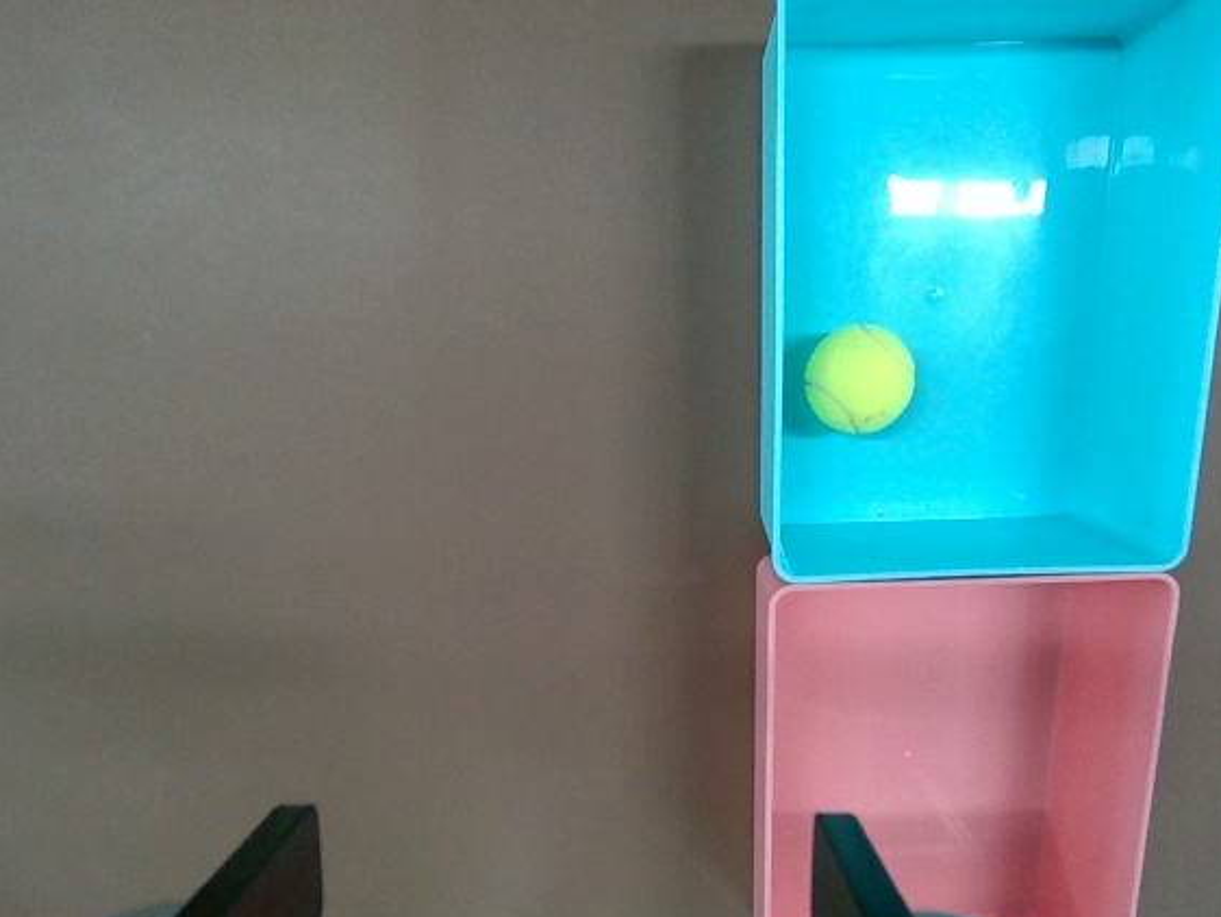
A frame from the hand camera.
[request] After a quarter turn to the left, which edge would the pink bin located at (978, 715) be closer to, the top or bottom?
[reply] top
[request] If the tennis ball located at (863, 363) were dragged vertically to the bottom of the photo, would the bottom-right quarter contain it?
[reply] yes
